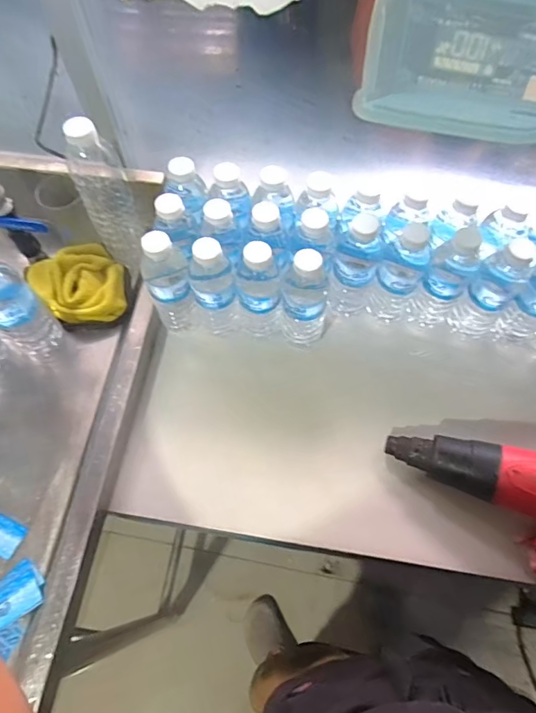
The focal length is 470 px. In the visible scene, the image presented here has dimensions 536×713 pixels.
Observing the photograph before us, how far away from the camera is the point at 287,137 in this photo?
22.78 inches

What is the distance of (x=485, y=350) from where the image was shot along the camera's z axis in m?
0.672

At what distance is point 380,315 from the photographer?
68.3 centimetres

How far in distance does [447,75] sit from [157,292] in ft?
1.295

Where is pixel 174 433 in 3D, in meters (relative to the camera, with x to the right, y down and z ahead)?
(-0.126, 0.103, 0.631)

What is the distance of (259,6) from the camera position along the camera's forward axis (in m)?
0.450

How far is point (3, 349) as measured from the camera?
0.602 metres

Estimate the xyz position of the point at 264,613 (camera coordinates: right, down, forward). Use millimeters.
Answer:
(-10, 694, 1272)

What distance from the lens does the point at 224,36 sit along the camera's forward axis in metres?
0.511

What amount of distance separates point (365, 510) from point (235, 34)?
56.6 centimetres

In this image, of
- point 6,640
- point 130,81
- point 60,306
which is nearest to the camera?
point 6,640

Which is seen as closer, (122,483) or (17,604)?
(17,604)

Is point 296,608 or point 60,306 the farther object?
point 296,608

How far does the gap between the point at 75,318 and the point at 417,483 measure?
1.609 feet

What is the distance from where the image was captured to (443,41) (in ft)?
1.488

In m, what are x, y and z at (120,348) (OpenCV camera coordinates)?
(-0.194, -0.010, 0.619)

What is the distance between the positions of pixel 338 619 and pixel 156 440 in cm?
97.5

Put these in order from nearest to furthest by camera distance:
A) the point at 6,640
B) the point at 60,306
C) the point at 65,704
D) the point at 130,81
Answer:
the point at 6,640 < the point at 130,81 < the point at 60,306 < the point at 65,704

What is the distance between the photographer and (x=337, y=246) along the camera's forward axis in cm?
59.2

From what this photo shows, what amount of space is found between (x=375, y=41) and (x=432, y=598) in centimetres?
129.3

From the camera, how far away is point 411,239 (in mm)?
533

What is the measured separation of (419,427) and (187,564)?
37.45 inches

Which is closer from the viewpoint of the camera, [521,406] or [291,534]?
[291,534]
